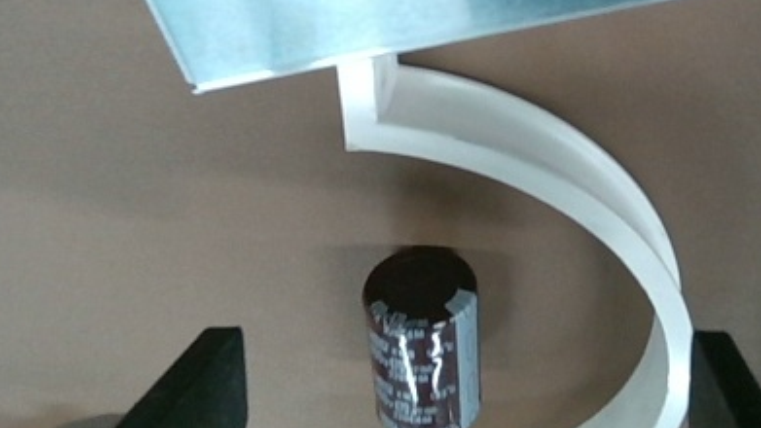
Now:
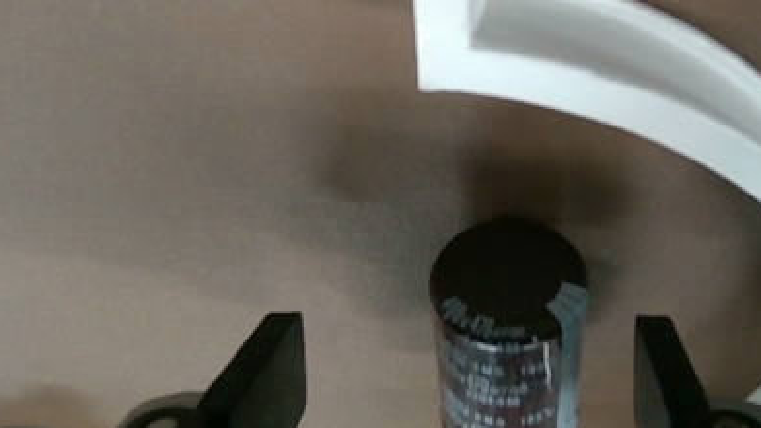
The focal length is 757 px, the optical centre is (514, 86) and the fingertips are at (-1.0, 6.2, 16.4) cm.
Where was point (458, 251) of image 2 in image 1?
[384, 270]
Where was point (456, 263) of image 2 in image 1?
[381, 278]
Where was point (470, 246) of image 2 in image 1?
[392, 266]
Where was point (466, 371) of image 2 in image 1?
[388, 356]
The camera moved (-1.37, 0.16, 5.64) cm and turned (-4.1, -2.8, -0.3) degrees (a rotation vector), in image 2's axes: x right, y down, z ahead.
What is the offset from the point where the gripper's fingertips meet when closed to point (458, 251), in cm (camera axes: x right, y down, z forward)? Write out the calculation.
Same point in image 1: (384, 270)
Lens distortion: small
Corrected for the turn = (384, 270) rotated by (4.1, 2.8, 0.3) degrees = (423, 212)
Disparity in y = 212 - 251 = -39 px
Pixels from centre = 212 - 86 = 126 px
Depth = (focal length · move down - pixels from centre · move ahead) / disparity = (757 · 0.16 - 126 · 5.64) / (-39) = (121.12 - 710.64) / (-39) = -589.52 / (-39) = 15.1 cm
Right of the camera = (x - centre x) · depth / focal length = (458 - 514) · 15.1 / 757 = -1.1 cm
Down from the camera = (y - centre y) · depth / focal length = (251 - 86) · 15.1 / 757 = 3.3 cm
Offset = (right, down, depth) - fingertips = (-1.1, 3.3, 15.1) - (-1.0, 6.2, 16.4) = (-0.1, -2.9, -1.3) cm
Between the fingers? no
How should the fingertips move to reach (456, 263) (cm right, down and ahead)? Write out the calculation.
Same point in image 1: (381, 278)
Lens distortion: small
Corrected for the turn = (381, 278) rotated by (4.1, 2.8, 0.3) degrees = (420, 220)
Disparity in y = 220 - 263 = -43 px
Pixels from centre = 220 - 86 = 134 px
Depth = (focal length · move down - pixels from centre · move ahead) / disparity = (757 · 0.16 - 134 · 5.64) / (-43) = (121.12 - 755.76) / (-43) = -634.64 / (-43) = 14.8 cm
Right of the camera = (x - centre x) · depth / focal length = (456 - 514) · 14.8 / 757 = -1.1 cm
Down from the camera = (y - centre y) · depth / focal length = (263 - 86) · 14.8 / 757 = 3.5 cm
Offset = (right, down, depth) - fingertips = (-1.1, 3.5, 14.8) - (-1.0, 6.2, 16.4) = (-0.1, -2.7, -1.6) cm
Between the fingers? no
